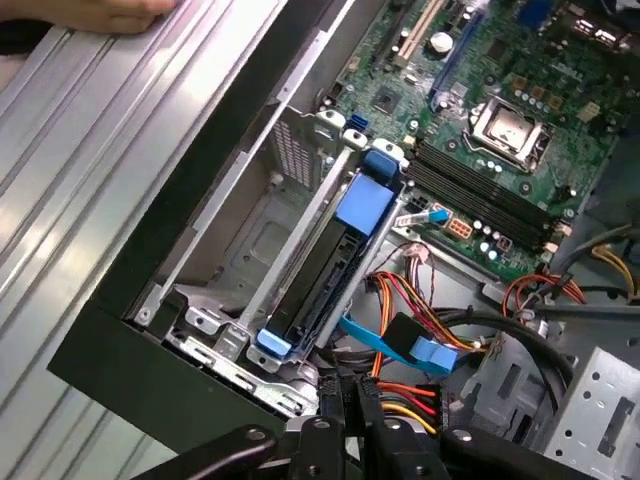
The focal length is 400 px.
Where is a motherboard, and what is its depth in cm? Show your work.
Location: (505, 99)
Edge pixels: (358, 46), (598, 174)
Size in the image = sqrt((598 - 358)^2 + (174 - 46)^2) = 272 px
Actual size: about 25.3 cm
Distance from the camera = focal length * actual size / size in the image = 400 * 25.3 / 272 = 37.2 cm
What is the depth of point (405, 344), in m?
0.149
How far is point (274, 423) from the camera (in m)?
0.177
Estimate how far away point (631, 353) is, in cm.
21.6
